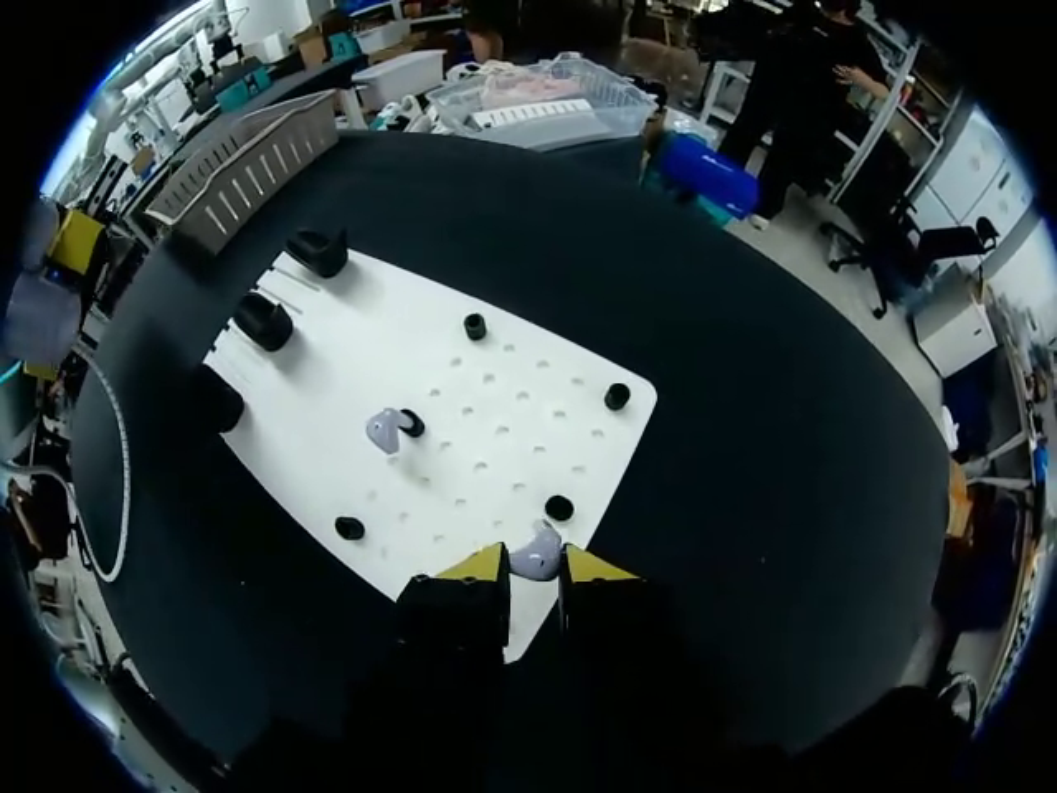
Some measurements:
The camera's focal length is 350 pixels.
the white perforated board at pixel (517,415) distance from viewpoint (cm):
17
